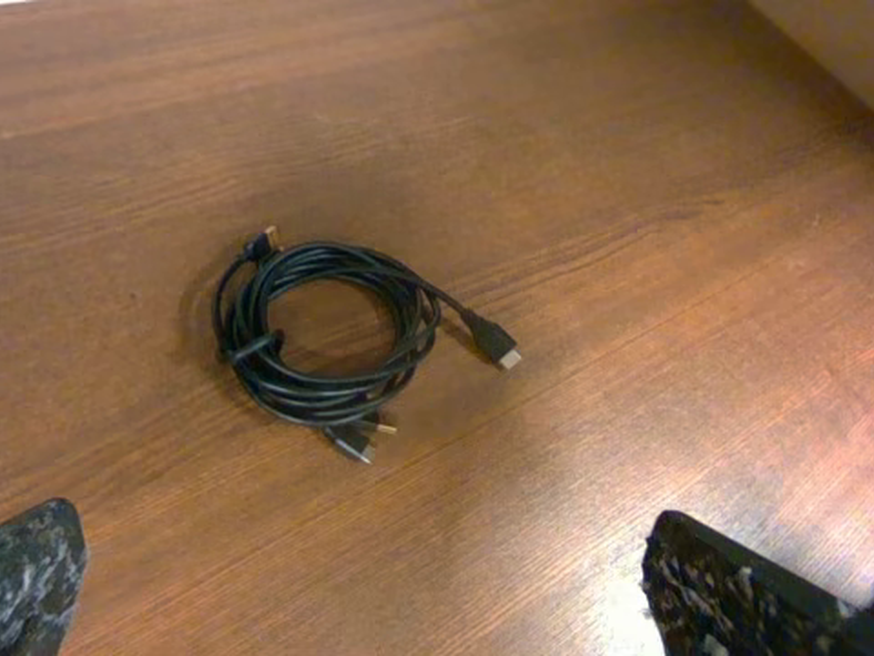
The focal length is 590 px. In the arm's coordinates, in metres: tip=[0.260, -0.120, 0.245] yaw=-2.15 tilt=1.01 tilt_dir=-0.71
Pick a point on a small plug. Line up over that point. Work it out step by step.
Small plug: pixel (494, 339)
Spot straight below the gripper: (272, 638)
Gap right in the image ~ 0.136 m
Gap up in the image ~ 0.190 m
Image right, in the arm's axes = (cos(yaw), sin(yaw)) = (cos(-2.15), sin(-2.15)) = (-0.547, -0.837)
Image up, in the arm's axes = (-sin(yaw), cos(yaw)) = (0.837, -0.547)
Move = gap right * image right + gap up * image up = 0.136 * (-0.547, -0.837) + 0.190 * (0.837, -0.547) = (0.085, -0.218) m
Goal = tip + move = (0.260, -0.120) + (0.085, -0.218) = (0.345, -0.338) m
Distance to move = sqrt(0.085**2 + (-0.218)**2) = 0.234 m
Lined up before moving (within 0.02 m)? 0.234 >= 0.02, so no
